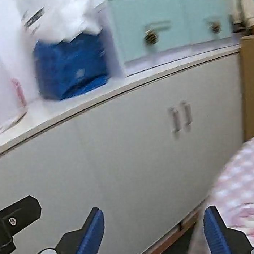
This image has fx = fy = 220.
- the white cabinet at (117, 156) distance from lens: 71.8 centimeters.
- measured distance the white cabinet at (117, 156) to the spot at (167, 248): 58.8 centimeters.
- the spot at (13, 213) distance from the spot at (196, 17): 107.1 centimeters.
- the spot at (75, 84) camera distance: 76.3 centimeters.
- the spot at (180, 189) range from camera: 94.5 centimeters.
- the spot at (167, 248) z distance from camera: 95.3 centimeters.
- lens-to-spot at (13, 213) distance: 13.0 centimeters.
